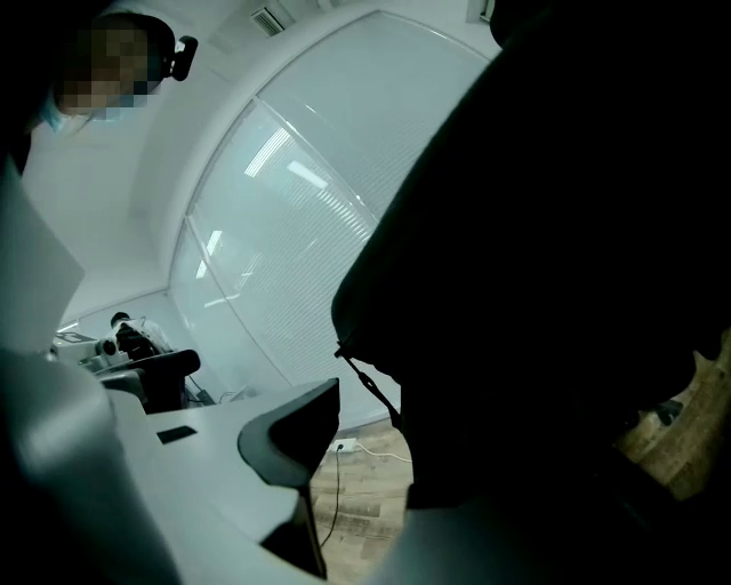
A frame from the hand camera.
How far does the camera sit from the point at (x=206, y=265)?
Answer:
122.3 centimetres
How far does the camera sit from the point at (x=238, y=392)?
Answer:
148.8 centimetres
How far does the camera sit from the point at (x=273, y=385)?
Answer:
129.4 centimetres
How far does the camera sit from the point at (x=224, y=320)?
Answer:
129.1 centimetres
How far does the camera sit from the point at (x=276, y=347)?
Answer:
116.5 centimetres
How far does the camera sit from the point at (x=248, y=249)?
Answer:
104.5 centimetres
